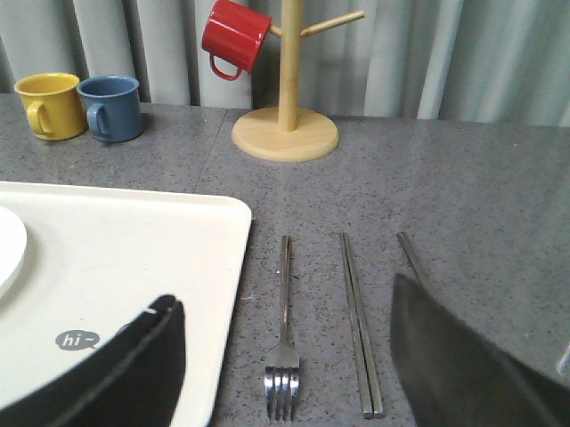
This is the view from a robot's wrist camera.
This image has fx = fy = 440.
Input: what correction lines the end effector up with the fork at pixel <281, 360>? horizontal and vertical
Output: 0.5 centimeters to the left, 15.1 centimeters down
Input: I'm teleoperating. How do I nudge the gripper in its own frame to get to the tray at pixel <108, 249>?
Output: 16.7 centimeters to the left, 11.3 centimeters down, 27.0 centimeters forward
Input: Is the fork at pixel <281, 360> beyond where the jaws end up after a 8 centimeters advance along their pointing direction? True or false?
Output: True
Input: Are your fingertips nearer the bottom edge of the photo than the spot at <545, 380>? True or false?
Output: False
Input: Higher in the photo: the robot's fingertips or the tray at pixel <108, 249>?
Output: The tray at pixel <108, 249>
